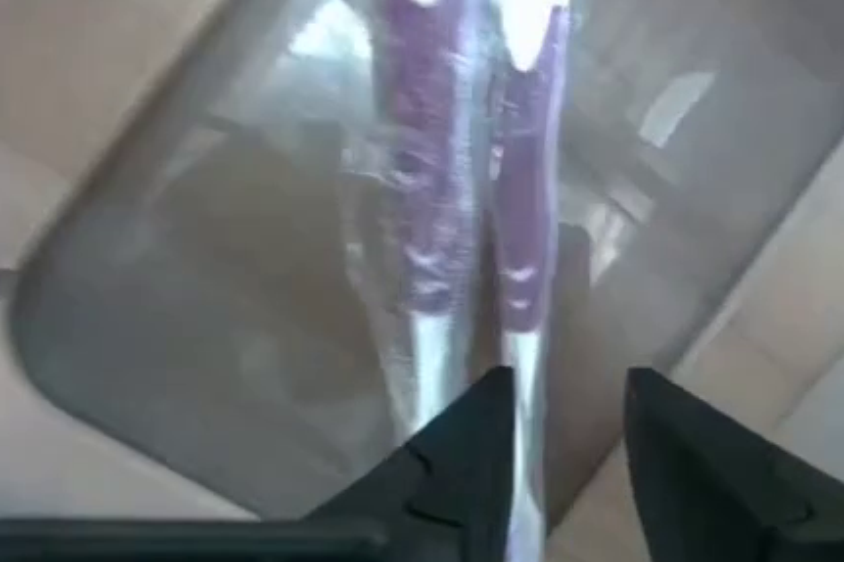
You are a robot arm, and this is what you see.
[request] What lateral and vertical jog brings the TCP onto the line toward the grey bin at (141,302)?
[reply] 81 millimetres to the left / 10 millimetres up
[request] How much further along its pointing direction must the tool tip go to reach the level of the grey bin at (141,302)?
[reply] 15 millimetres
